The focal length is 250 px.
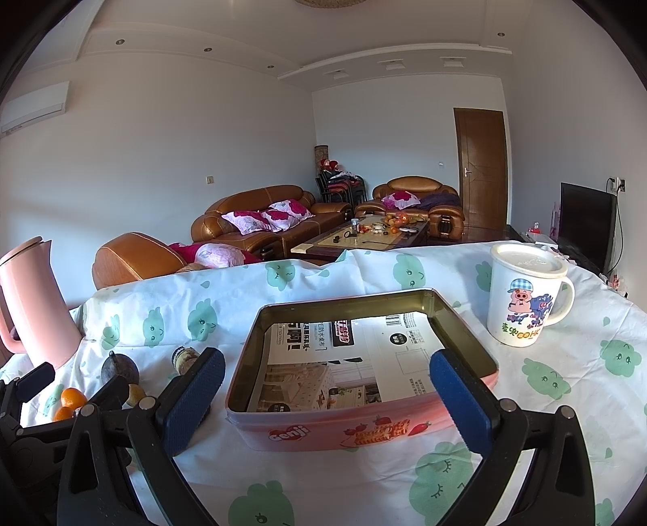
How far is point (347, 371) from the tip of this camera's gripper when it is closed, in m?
0.113

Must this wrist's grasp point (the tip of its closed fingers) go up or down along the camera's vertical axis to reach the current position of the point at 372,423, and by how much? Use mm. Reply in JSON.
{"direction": "down", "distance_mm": 57}

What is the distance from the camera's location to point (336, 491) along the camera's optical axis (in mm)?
118

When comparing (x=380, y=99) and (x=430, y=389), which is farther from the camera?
(x=380, y=99)

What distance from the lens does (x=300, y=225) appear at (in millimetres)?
2755

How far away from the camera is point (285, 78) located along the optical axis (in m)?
3.076

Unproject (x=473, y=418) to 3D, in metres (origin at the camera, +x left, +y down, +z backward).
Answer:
(-0.049, 0.046, -0.062)

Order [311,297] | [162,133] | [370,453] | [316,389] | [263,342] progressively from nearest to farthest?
[370,453] → [316,389] → [263,342] → [311,297] → [162,133]

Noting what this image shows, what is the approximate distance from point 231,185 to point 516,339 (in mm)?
3217

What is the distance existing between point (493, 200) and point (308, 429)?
4.573m

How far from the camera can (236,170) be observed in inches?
111.55

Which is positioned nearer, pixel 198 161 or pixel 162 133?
pixel 162 133

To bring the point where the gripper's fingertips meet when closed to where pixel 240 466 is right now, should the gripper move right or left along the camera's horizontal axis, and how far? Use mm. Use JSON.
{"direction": "left", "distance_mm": 65}

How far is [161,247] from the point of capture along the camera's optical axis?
1.088 metres

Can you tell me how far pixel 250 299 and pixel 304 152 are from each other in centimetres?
430.8

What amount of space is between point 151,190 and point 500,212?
498.7 centimetres

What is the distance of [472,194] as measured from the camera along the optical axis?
353.2 cm

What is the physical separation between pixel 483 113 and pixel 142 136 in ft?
15.793

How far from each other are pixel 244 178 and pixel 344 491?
338.7 cm

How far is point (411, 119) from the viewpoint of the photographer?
134.77 inches

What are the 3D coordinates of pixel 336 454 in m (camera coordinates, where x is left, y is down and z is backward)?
(-0.007, 0.128, -0.148)

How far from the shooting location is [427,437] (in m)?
0.148

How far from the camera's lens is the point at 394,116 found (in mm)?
3511

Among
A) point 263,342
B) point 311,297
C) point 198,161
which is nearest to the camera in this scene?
point 263,342

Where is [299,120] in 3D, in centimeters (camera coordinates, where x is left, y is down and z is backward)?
(48.4, -279.4, -372.8)

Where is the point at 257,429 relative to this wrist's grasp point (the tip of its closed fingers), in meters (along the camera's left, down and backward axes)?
(0.047, 0.065, -0.011)

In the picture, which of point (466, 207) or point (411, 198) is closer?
point (411, 198)
